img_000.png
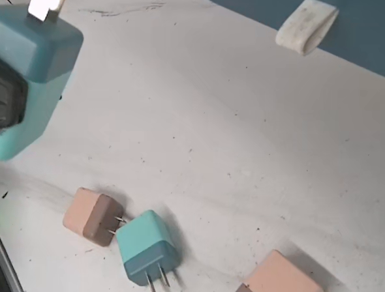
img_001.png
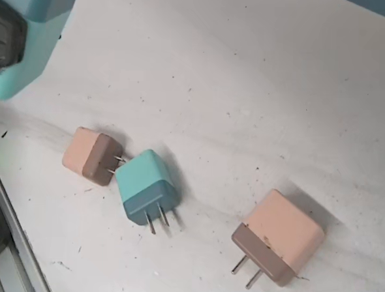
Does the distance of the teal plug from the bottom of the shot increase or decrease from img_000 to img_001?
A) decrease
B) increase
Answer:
B)
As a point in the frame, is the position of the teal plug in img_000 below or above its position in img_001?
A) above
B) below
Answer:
B)
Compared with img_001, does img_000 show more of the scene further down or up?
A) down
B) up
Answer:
B)
